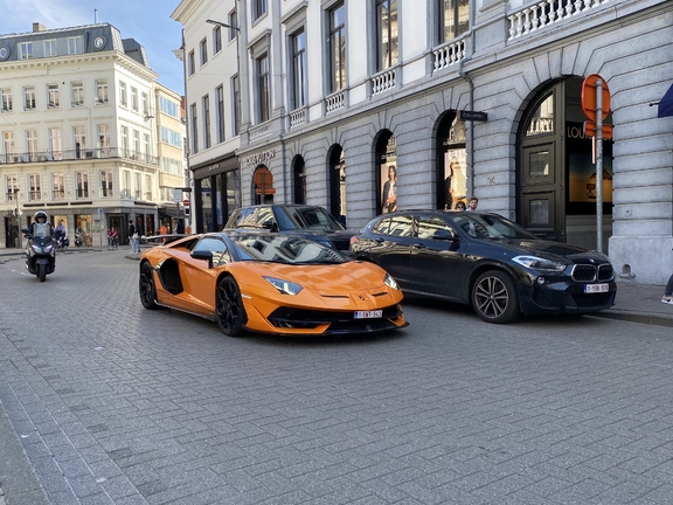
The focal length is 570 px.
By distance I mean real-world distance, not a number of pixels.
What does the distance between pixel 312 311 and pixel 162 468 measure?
3.21 m

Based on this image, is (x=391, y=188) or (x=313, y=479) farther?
(x=391, y=188)

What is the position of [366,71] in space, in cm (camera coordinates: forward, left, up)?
(2000, -105, 635)

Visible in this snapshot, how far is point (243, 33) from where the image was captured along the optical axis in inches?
1173

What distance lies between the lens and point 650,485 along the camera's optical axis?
2.97m

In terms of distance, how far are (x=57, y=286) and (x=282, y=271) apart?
8870 mm

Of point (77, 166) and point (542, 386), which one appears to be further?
point (77, 166)

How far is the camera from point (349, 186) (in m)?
21.4

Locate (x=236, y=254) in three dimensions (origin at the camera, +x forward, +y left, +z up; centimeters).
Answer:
(738, 130, -2)

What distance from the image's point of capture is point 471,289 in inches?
328

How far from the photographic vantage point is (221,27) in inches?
1308

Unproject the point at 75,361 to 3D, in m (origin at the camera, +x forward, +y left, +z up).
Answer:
(5.81, 2.69, -1.13)

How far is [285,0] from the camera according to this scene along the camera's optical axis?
2564cm

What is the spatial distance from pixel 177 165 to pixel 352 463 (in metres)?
70.6

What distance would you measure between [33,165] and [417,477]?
206 feet

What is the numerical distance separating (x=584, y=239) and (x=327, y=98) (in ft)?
39.8

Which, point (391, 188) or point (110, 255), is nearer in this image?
point (391, 188)

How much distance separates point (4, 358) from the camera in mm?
6016

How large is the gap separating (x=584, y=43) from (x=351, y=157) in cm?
1019

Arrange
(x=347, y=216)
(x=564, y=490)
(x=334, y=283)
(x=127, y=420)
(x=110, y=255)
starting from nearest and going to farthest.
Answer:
(x=564, y=490), (x=127, y=420), (x=334, y=283), (x=347, y=216), (x=110, y=255)

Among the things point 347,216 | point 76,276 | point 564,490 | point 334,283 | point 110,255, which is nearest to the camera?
point 564,490

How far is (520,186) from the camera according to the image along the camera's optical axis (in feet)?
47.1

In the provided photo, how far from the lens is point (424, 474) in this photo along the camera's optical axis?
10.2ft
